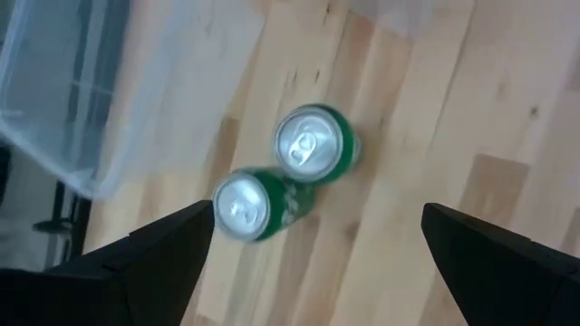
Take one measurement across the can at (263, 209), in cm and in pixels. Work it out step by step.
True size ≈ 5.8 cm
Opposite edges: (262, 169), (265, 239)
Apparent size = √((265 − 262)² + (239 − 169)²) = 70 px
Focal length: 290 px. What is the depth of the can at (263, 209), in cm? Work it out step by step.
Depth = focal length × true size ÷ apparent size = 290 × 5.8 ÷ 70 = 24.0 cm
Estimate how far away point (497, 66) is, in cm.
27.5
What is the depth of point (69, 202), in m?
0.452
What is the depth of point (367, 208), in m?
0.322
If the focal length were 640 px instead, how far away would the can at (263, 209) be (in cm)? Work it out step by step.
Depth = focal length × true size ÷ apparent size = 640 × 5.8 ÷ 70 = 53.0 cm
